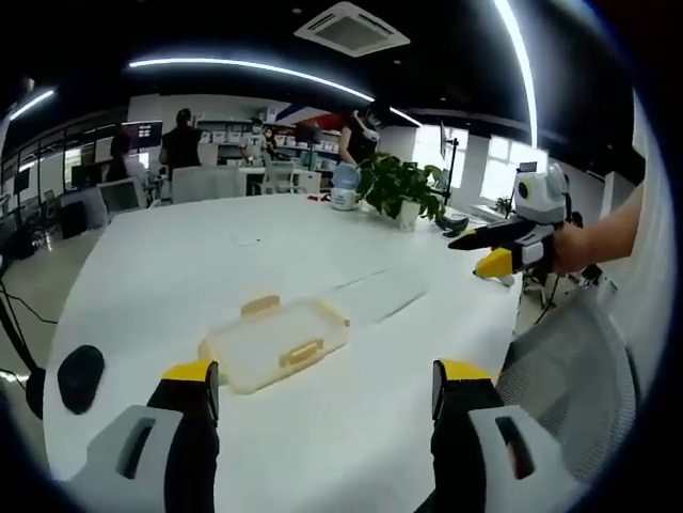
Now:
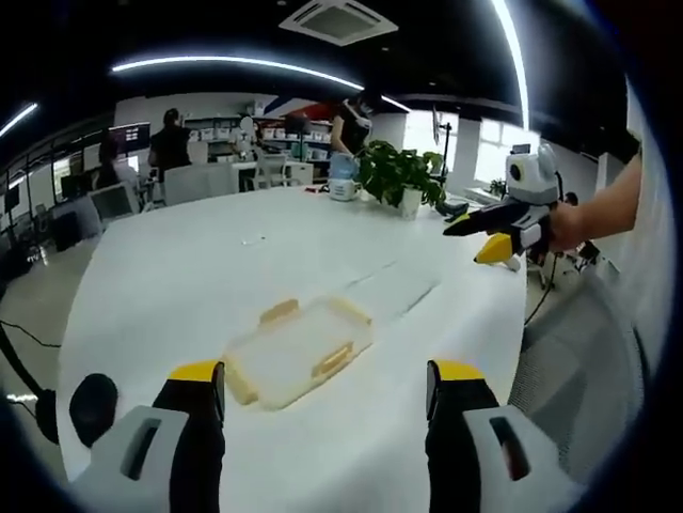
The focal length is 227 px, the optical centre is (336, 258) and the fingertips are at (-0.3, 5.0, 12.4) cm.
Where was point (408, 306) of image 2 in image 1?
[388, 312]
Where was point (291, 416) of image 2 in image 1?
[260, 401]
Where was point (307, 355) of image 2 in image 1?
[281, 348]
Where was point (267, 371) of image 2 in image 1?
[241, 358]
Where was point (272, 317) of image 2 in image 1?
[253, 311]
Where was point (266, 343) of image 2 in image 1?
[246, 334]
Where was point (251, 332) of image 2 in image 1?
[232, 323]
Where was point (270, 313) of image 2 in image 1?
[251, 306]
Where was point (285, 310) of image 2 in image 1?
[265, 305]
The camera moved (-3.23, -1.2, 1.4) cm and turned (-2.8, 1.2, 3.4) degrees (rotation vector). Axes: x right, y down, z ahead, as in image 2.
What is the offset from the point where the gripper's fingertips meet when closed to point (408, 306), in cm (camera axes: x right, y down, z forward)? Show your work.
Match in image 1: (388, 312)
Lens distortion: small
Corrected for the turn = (388, 312) rotated by (2.8, -1.2, -3.4) degrees = (385, 297)
Shift in x = 385 - 408 = -23 px
Pixels from centre = 385 - 336 = 49 px
Depth = (focal length × move right - pixels from centre × move ahead) / shift = (227 × (-3.23) - 49 × 1.4) / (-23) = (-733.21 - 68.6) / (-23) = -801.81 / (-23) = 34.9 cm
Right of the camera ≈ 11.6 cm
Down from the camera ≈ 7.7 cm
From the fingertips = (right, down, depth) - fingertips = (11.6, 7.7, 34.9) - (-0.3, 5.0, 12.4) = (11.9, 2.7, 22.5) cm
Would closing now pinch that exact spot? no
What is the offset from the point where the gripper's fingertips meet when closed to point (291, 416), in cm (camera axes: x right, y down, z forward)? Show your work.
Match in image 1: (260, 401)
Lens distortion: too large to triangulate
Depth by eye ≈ 17.9 cm
Right of the camera ≈ -4.4 cm
Down from the camera ≈ 15.4 cm
From the fingertips = (right, down, depth) - fingertips = (-4.4, 15.4, 17.9) - (-0.3, 5.0, 12.4) = (-4.1, 10.4, 5.5) cm
Would closing now pinch that exact spot? no
